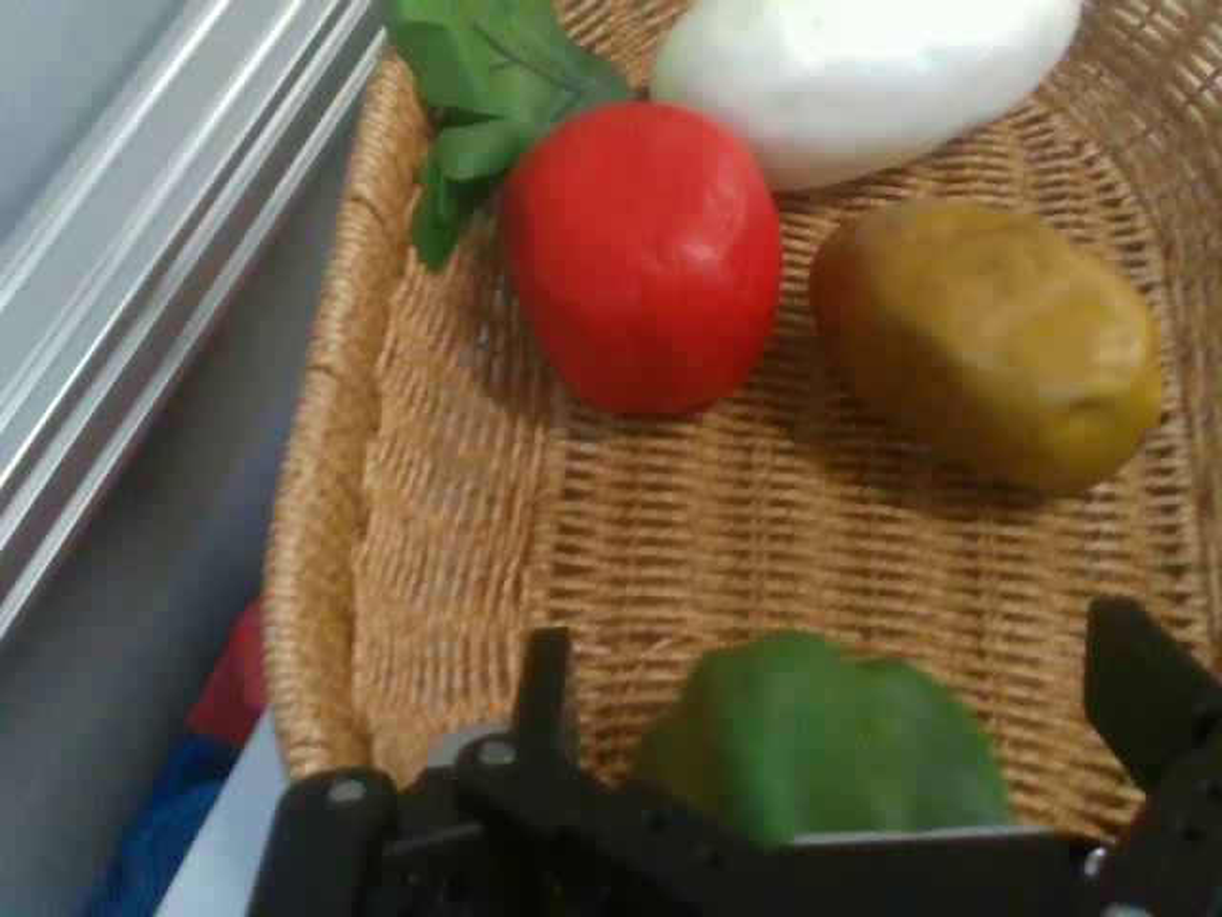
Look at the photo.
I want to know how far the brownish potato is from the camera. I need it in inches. The brownish potato appears at a camera distance of 10.3 inches.
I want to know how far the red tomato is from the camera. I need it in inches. The red tomato appears at a camera distance of 10.6 inches.
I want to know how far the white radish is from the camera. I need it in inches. The white radish appears at a camera distance of 11.9 inches.
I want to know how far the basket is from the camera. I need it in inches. The basket appears at a camera distance of 11.4 inches.
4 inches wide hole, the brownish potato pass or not yes
